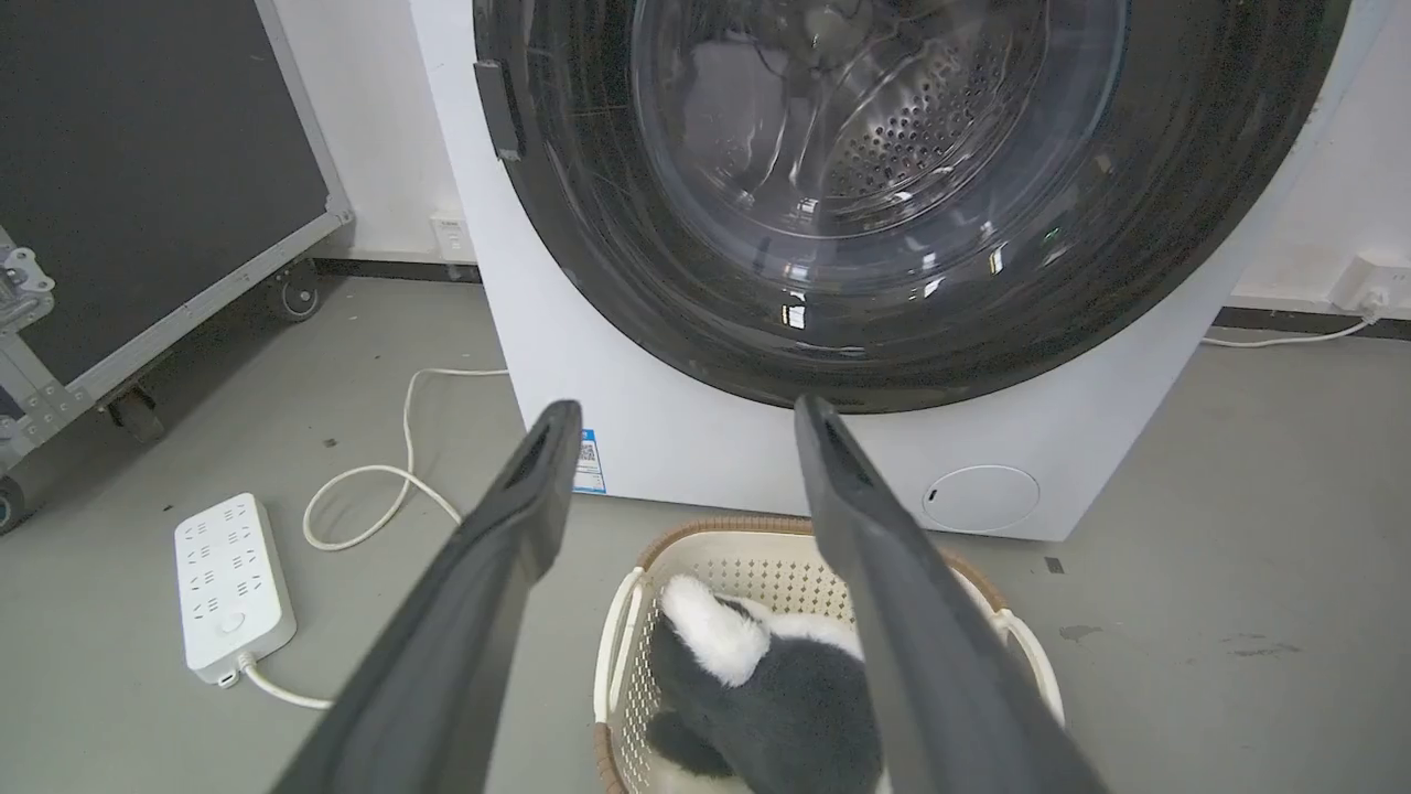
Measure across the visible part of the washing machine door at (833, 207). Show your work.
True span ≈ 47.0 cm
Edges: (524, 207), (1249, 207)
Span in pixels = 1249 - 524 = 725 px
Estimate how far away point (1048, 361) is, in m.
0.392
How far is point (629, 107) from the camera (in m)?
0.385
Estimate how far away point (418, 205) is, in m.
1.071
